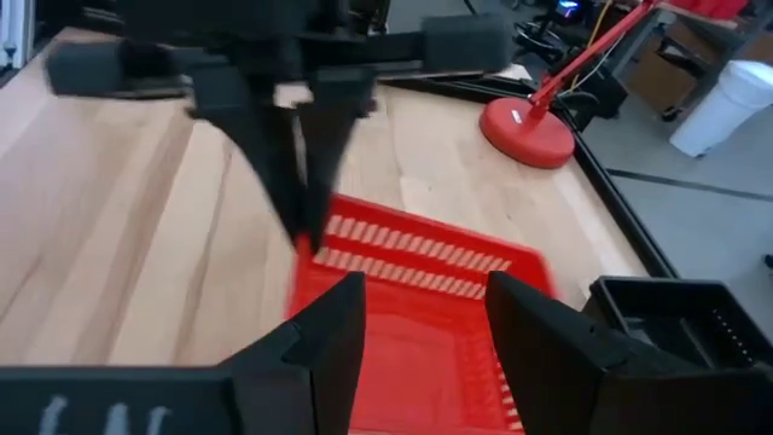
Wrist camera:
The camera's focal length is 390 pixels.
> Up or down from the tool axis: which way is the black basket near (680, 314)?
down
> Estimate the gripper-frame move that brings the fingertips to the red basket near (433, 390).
right: 2.1 centimetres, down: 15.5 centimetres, forward: 12.1 centimetres
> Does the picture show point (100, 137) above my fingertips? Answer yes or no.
yes
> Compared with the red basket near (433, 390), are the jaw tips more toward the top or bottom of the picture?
top
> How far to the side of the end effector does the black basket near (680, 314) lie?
right: 29.4 centimetres
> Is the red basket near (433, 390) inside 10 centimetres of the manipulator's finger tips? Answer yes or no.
no
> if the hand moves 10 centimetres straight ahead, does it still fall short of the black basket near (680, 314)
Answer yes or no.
yes
